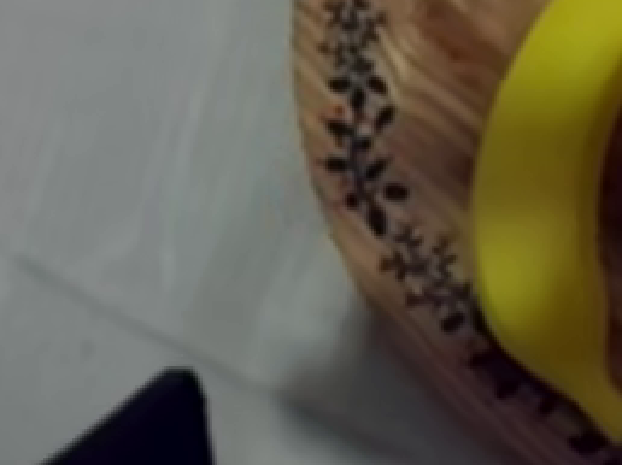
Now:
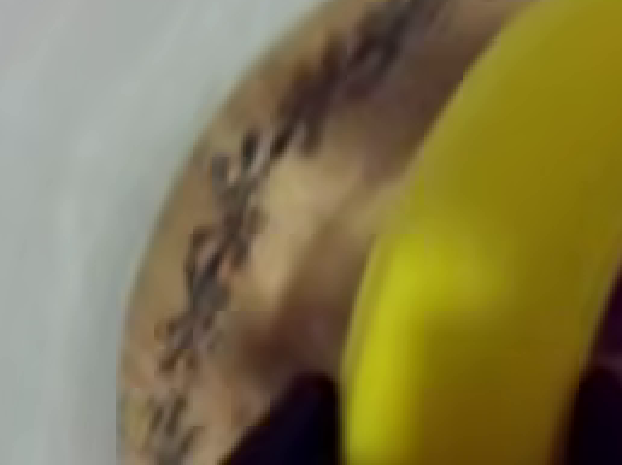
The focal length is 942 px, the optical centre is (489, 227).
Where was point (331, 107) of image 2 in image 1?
out of view
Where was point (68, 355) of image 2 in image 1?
out of view
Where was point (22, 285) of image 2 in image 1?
out of view
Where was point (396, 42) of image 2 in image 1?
out of view
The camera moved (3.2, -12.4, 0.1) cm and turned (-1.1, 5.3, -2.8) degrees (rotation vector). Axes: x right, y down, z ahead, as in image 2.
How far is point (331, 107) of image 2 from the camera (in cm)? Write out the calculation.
In image 1: out of view, so can't triangulate
Estimated depth: about 25.3 cm
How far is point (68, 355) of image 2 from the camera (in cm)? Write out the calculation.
In image 1: out of view, so can't triangulate
Estimated depth: about 27.4 cm
